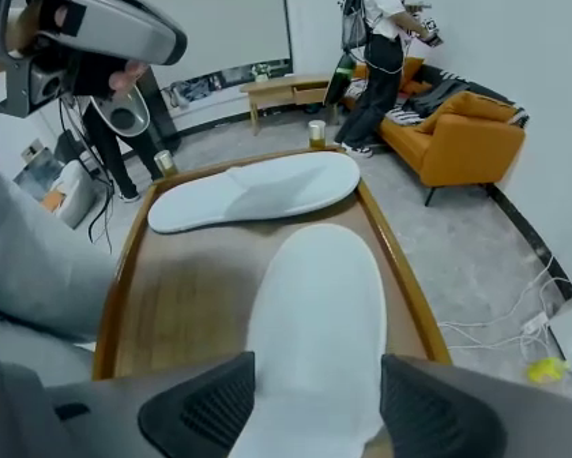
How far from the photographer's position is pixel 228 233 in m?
0.226

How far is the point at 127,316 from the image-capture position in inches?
6.74

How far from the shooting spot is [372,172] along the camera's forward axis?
1.374 meters

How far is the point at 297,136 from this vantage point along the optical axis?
1.919m

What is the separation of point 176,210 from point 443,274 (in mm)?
1052

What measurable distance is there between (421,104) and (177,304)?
63.17 inches

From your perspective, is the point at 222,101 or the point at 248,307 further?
the point at 222,101

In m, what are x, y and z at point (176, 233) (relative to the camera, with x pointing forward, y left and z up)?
(0.239, 0.133, -0.003)

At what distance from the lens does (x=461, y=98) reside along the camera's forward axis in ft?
2.195

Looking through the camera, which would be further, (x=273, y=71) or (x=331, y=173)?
(x=273, y=71)

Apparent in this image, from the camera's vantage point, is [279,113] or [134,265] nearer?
[134,265]

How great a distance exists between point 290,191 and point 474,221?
4.392 ft

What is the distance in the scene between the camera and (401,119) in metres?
1.121

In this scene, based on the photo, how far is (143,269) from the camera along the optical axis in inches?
8.18

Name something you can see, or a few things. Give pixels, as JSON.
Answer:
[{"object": "white slipper", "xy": [313, 301]}]

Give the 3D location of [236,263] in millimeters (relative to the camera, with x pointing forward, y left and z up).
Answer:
(198, 49, -33)

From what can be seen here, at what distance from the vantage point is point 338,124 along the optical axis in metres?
2.017

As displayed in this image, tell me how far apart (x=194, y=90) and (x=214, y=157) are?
104.4cm
